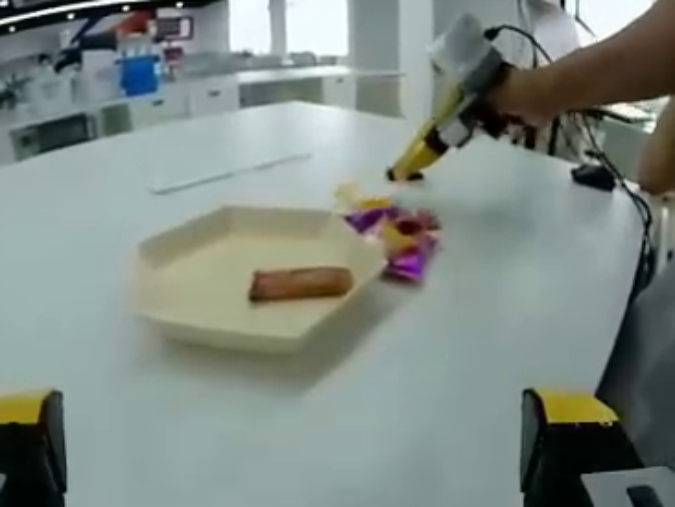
<question>Quick one: the point at (513,205) or the point at (380,305), which is farther out from the camera?</question>
<answer>Looks like the point at (513,205).</answer>
<question>Quick one: the point at (539,456) or the point at (235,441), which is farther out from the camera?</question>
<answer>Looks like the point at (235,441).</answer>
<question>Quick one: the point at (580,432) or the point at (170,113), which is farther out from the camera?</question>
<answer>Looks like the point at (170,113).</answer>
<question>The point at (297,120) — depth? (Unit: centimeters) Round it.</question>
<answer>Maybe 104 centimetres.</answer>
<question>What is the true 3D distance from the point at (513,205) to the point at (580,432)? (Unit: centimeters) Round it.</question>
<answer>Roughly 50 centimetres.</answer>
